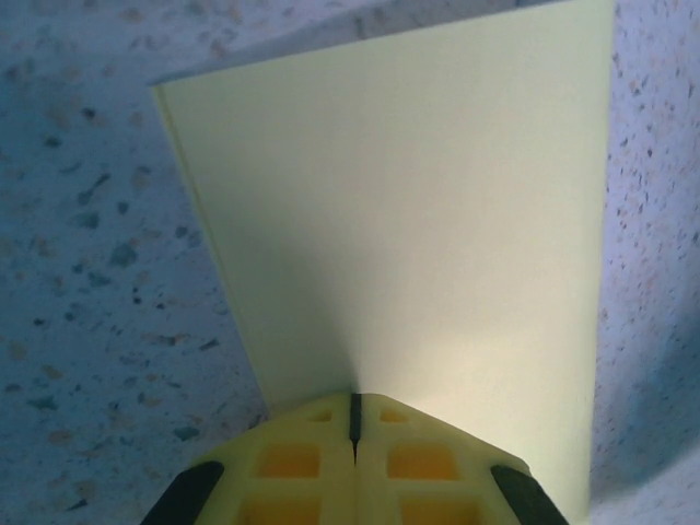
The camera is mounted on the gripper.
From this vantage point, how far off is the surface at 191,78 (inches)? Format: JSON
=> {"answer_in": 2.5}
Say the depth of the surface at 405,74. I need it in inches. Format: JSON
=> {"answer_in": 3.1}
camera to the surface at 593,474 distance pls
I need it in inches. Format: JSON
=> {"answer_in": 6.2}
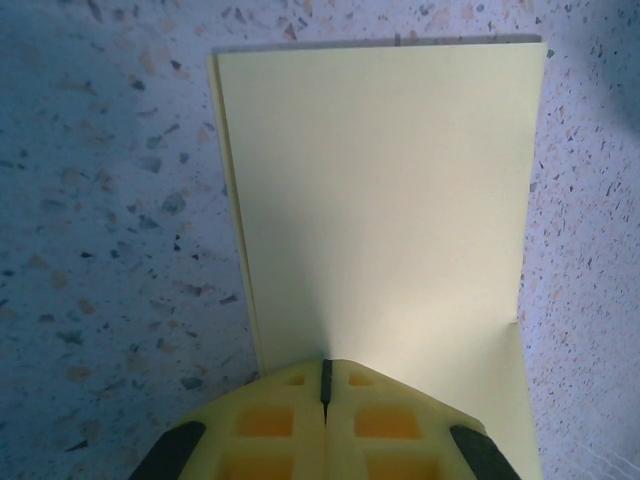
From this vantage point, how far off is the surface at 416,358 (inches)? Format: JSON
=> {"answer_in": 4.5}
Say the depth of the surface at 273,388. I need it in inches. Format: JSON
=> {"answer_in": 2.9}
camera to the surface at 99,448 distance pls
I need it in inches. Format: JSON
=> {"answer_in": 2.7}
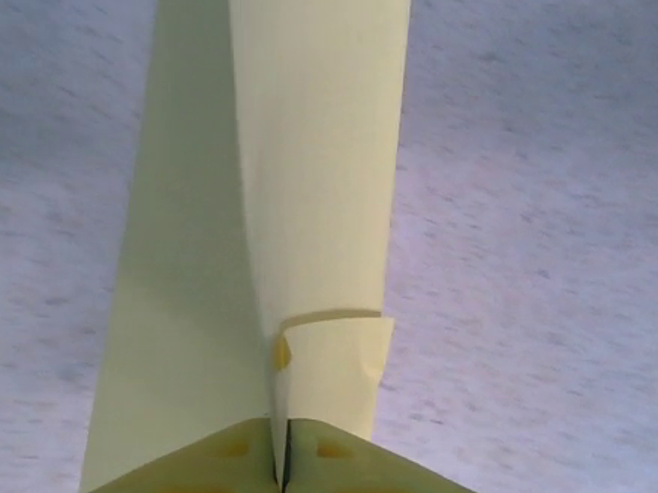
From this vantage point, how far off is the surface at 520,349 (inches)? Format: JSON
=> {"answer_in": 12.9}
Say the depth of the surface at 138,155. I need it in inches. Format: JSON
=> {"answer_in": 10.7}
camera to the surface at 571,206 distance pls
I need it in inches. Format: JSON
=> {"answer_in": 13.9}
